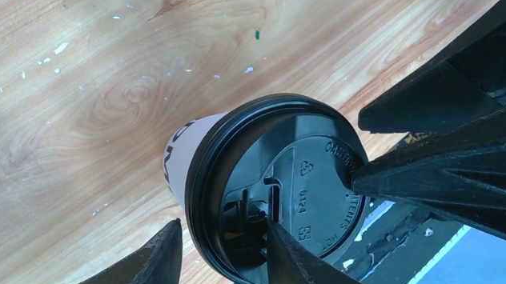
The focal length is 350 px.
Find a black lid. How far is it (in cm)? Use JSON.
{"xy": [279, 157], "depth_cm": 13.7}
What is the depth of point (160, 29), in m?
0.224
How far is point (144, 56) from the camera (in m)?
0.223
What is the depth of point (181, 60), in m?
0.233
